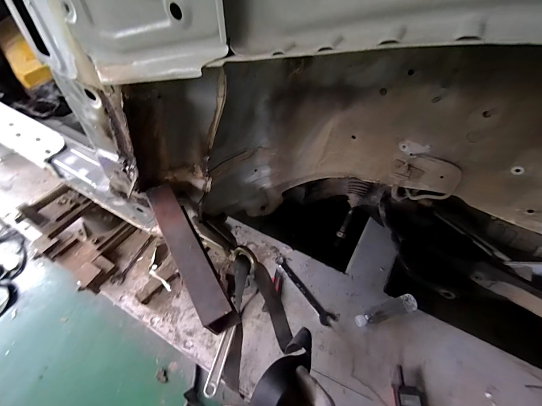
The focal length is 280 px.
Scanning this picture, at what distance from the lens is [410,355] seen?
0.828m

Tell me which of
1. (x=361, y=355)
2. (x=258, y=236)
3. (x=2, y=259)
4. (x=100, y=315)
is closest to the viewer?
(x=361, y=355)

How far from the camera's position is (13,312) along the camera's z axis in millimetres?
1485

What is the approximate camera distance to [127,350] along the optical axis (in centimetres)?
133.1

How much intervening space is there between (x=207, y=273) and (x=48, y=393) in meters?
1.415

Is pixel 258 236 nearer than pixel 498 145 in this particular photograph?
No

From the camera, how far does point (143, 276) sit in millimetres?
1016

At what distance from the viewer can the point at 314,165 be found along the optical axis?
69.0 cm

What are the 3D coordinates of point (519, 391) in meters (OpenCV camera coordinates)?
(0.670, 0.510, 0.750)

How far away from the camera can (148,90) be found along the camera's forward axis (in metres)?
0.361

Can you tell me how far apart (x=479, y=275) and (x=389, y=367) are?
0.365 m

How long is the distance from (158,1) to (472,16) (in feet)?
0.715

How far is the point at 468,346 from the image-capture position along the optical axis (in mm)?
829

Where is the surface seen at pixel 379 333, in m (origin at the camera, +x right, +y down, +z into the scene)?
(0.340, 0.410, 0.875)

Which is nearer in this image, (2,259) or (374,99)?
(374,99)

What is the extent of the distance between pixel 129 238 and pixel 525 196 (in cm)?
120.3

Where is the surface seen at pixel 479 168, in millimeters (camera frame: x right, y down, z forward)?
(342, -57, 456)

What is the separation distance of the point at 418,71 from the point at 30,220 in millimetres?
1076

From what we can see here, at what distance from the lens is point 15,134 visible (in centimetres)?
83.4

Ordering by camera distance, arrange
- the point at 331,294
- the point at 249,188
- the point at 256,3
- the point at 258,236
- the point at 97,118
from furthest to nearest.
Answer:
the point at 258,236 → the point at 331,294 → the point at 249,188 → the point at 97,118 → the point at 256,3

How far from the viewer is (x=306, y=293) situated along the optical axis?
0.970 metres

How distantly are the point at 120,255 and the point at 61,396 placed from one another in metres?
0.748

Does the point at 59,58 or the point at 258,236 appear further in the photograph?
the point at 258,236
